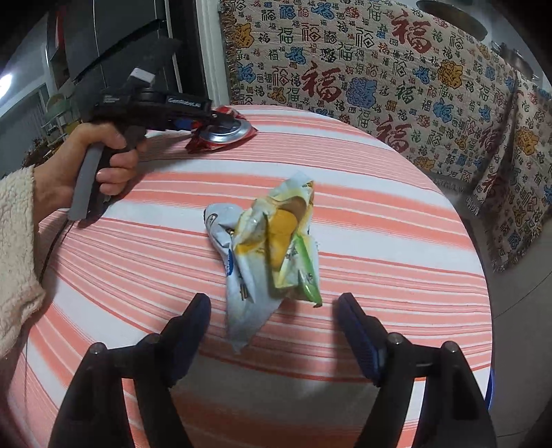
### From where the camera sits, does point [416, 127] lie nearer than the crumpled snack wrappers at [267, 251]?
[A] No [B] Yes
A

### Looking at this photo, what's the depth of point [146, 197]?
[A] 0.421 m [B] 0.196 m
B

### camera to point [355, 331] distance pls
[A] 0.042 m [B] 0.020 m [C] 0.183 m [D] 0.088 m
D

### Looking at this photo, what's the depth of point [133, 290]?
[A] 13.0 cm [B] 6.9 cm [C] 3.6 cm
A

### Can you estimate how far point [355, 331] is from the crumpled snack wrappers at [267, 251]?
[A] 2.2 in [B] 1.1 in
A

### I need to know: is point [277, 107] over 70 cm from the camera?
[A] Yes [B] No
B

